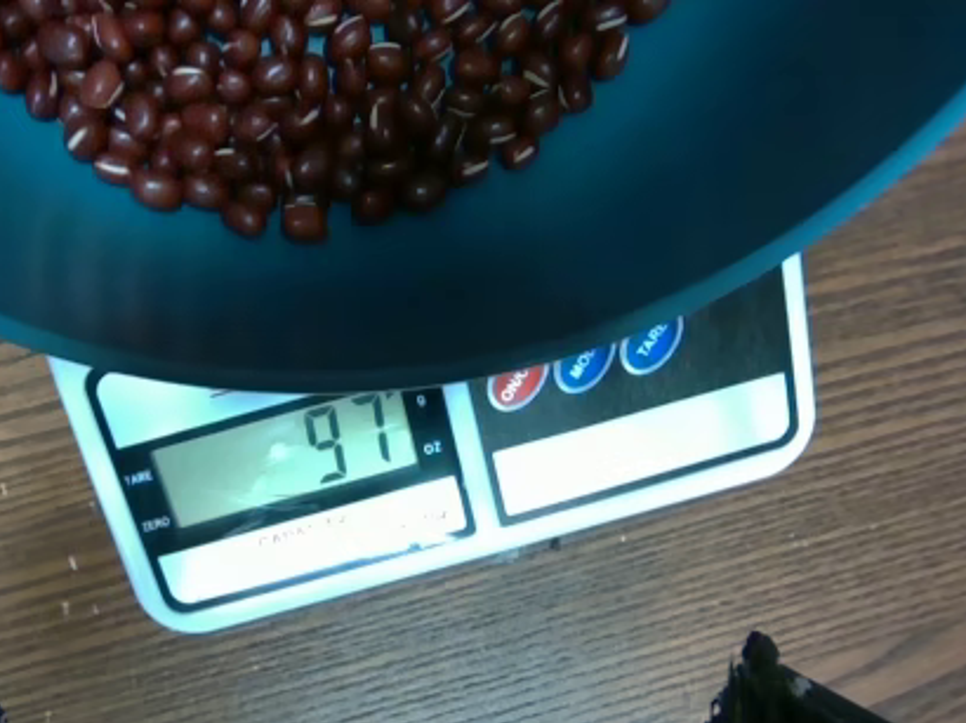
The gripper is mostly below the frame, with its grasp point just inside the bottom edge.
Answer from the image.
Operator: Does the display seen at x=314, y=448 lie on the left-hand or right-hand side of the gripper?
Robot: left
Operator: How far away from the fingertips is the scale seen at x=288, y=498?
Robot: 6.9 cm
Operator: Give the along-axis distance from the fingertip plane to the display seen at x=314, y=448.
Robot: 6.9 cm
